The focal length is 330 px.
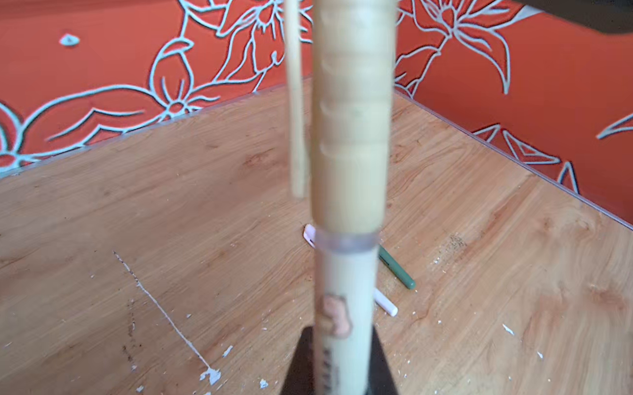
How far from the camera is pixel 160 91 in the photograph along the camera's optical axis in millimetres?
541

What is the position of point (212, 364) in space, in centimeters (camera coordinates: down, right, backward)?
(13.7, -9.1, -31.9)

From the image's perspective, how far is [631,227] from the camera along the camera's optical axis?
0.535 m

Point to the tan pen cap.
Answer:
(352, 101)

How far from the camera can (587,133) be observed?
53.5 centimetres

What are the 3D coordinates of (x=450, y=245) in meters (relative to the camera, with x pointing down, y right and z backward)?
(0.056, 0.175, -0.430)

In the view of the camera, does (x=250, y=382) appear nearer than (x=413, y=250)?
Yes

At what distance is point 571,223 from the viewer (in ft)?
1.553

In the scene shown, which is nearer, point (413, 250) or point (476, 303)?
point (476, 303)

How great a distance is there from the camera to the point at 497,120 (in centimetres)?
63.8

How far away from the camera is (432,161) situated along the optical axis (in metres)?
0.543

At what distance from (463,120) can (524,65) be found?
0.519ft

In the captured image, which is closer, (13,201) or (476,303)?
(476,303)

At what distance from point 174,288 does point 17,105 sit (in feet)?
1.043

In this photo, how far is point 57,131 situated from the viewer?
480 millimetres

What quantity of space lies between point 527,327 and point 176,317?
364 mm

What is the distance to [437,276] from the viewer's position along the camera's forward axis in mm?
399

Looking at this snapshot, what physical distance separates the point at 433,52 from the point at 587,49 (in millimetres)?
271
